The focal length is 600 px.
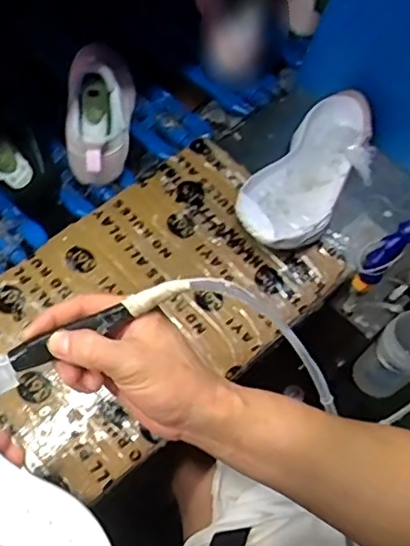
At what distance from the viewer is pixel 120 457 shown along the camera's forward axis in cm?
53.7

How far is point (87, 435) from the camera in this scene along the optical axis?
0.542 m

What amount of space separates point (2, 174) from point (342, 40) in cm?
72.8

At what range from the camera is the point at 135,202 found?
69.1cm

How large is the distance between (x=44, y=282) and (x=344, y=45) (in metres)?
0.781

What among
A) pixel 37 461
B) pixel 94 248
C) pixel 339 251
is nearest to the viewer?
pixel 37 461

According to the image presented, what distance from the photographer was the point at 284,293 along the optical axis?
0.675m

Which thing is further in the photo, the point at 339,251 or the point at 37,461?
the point at 339,251

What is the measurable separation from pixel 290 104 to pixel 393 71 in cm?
29.7

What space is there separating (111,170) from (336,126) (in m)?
0.276

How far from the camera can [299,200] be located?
725mm

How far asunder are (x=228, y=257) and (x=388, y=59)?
553 mm

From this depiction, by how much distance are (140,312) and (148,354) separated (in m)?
0.032

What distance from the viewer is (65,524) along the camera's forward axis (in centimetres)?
41.0

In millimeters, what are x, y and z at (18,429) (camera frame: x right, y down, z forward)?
(-175, 146, 530)

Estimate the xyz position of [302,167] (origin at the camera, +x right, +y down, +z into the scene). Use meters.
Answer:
(0.111, -0.120, 0.756)

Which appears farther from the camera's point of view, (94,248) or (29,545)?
(94,248)

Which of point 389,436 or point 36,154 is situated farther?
point 36,154

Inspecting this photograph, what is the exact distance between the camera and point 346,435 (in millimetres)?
399

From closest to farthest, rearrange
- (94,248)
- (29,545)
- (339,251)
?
(29,545) < (94,248) < (339,251)

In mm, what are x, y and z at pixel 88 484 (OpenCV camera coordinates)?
(-107, 195, 519)

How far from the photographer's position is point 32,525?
1.318 ft

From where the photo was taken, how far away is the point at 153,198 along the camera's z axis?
703 millimetres
